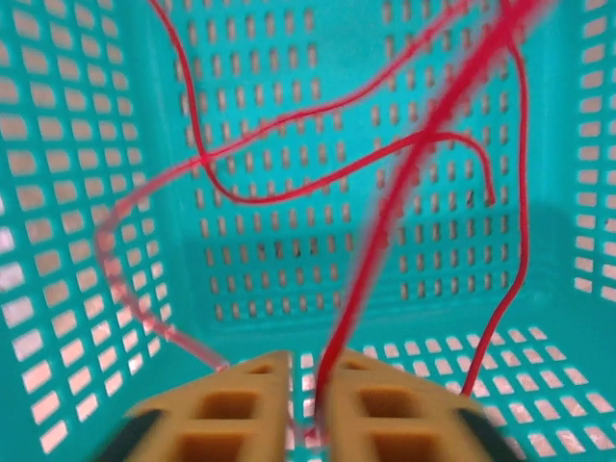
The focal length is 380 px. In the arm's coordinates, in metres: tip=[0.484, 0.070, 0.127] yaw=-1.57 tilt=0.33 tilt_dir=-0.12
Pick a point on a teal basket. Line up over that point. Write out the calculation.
Teal basket: at (241, 269)
Going straight down, the gripper lands at: (302, 266)
Offset right in the image: about -0.032 m
Offset up in the image: about -0.001 m
Image right, in the arm's axes = (cos(yaw), sin(yaw)) = (cos(-1.57), sin(-1.57)) = (0.001, -1.000)
Image up, in the arm's axes = (-sin(yaw), cos(yaw)) = (1.000, 0.001)
Move = offset right * image right + offset up * image up = -0.032 * (0.001, -1.000) + (-0.001) * (1.000, 0.001) = (-0.001, 0.032) m
New position = tip + move = (0.484, 0.070) + (-0.001, 0.032) = (0.483, 0.102) m
Length of the move = sqrt((-0.001)^2 + 0.032^2) = 0.032 m
Lined up to begin with (within 0.02 m)? 0.032 >= 0.02, so no
